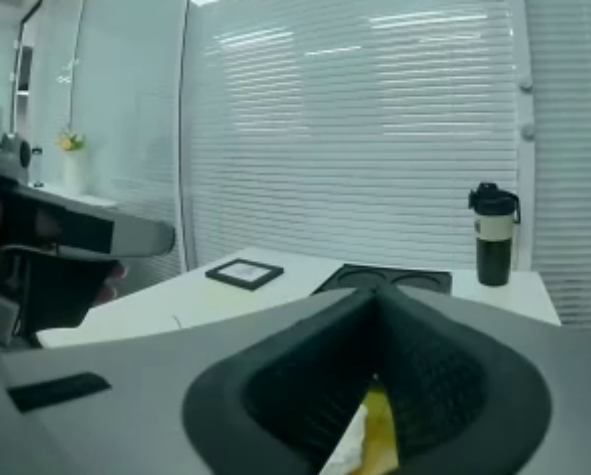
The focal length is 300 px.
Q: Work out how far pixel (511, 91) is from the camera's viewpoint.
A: approx. 47.3 cm
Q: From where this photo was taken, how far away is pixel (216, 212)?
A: approx. 103.0 cm
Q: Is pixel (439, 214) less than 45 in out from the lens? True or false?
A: true
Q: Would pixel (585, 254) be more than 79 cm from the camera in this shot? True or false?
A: false
